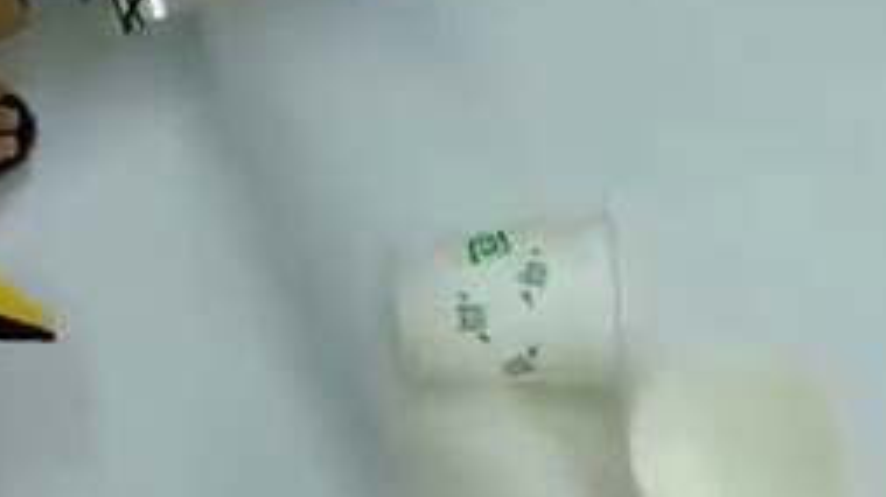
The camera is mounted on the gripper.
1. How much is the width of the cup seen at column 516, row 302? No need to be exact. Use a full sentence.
Side to side, the width of the cup seen at column 516, row 302 is about 3 inches.
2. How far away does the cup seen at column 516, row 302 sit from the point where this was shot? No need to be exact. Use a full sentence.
The distance from the camera to the cup seen at column 516, row 302 comes out to 10 inches.
